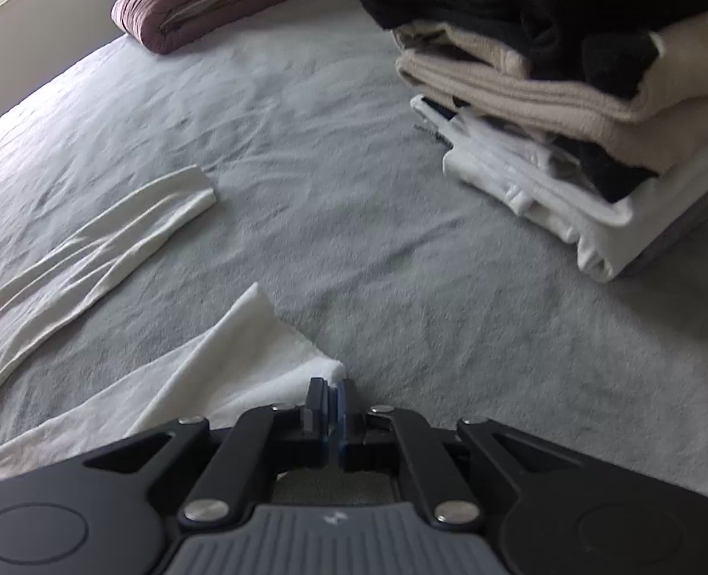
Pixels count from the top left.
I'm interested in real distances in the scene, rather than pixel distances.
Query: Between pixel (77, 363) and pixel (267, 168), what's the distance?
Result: about 19.2cm
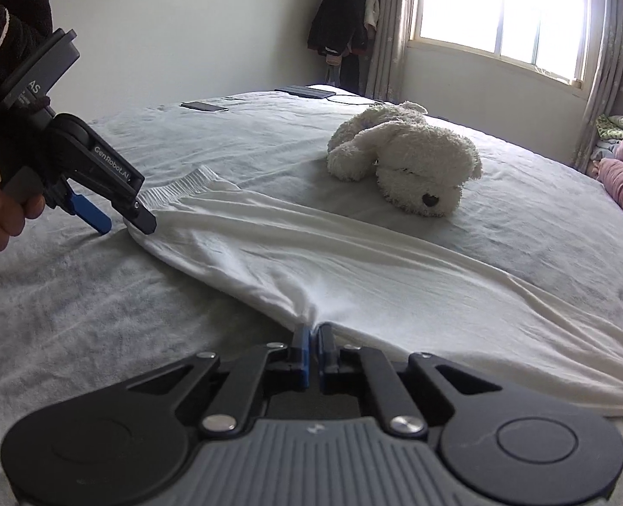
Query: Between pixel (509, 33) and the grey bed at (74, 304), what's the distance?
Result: about 278.4cm
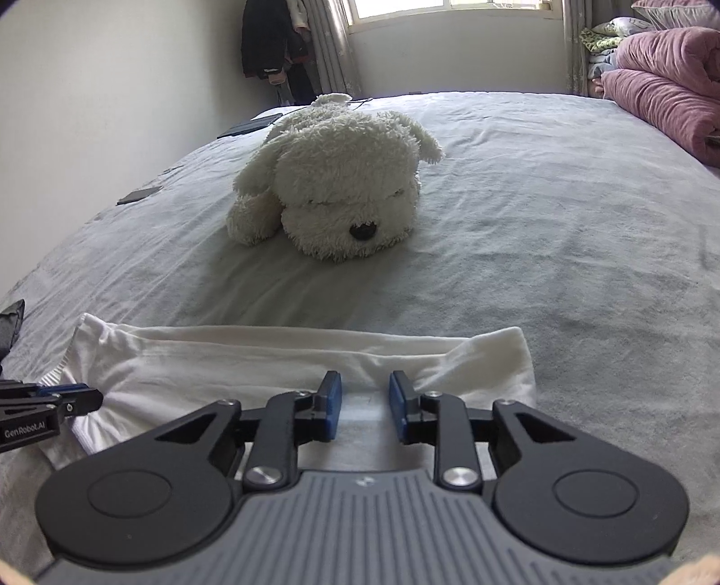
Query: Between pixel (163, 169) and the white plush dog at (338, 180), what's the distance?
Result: about 179.2cm
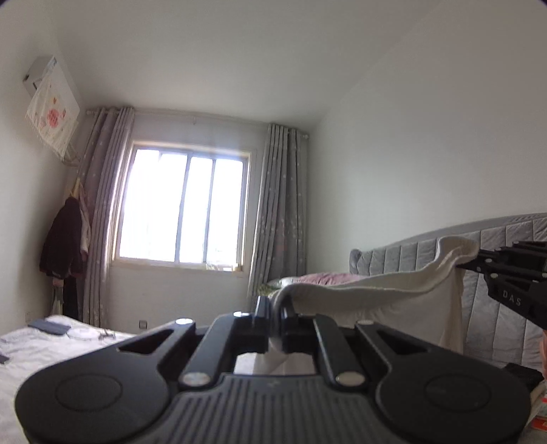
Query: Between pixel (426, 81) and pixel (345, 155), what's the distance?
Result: about 107.6cm
